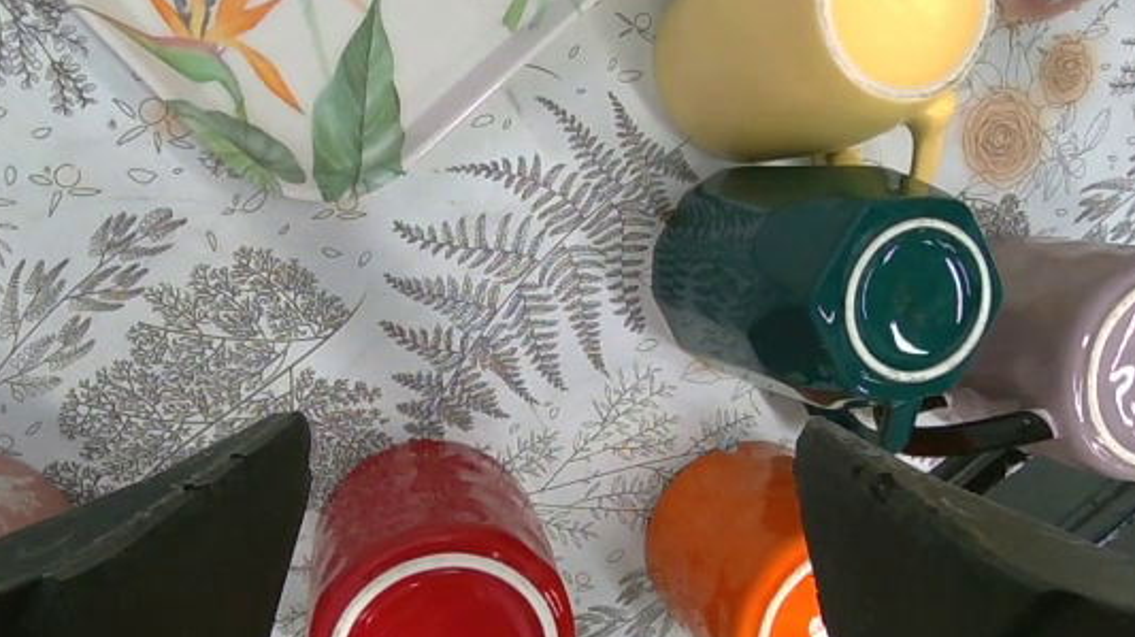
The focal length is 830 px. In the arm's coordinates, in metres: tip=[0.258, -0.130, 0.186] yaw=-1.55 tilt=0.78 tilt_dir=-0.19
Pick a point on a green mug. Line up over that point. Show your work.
Green mug: pixel (840, 286)
Spot straight below the gripper: (456, 329)
Gap right in the image ≈ 0.094 m
Gap up in the image ≈ 0.023 m
Image right, in the arm's axes = (cos(yaw), sin(yaw)) = (cos(-1.55), sin(-1.55)) = (0.021, -1.000)
Image up, in the arm's axes = (-sin(yaw), cos(yaw)) = (1.000, 0.021)
Move = gap right × image right + gap up × image up = 0.094 × (0.021, -1.000) + 0.023 × (1.000, 0.021) = (0.025, -0.094) m
Target = tip + move = (0.258, -0.130) + (0.025, -0.094) = (0.283, -0.224) m
Distance to move = √(0.025² + (-0.094)²) = 0.097 m
Lined up before moving (within 0.02 m)? 0.097 ≥ 0.02, so no
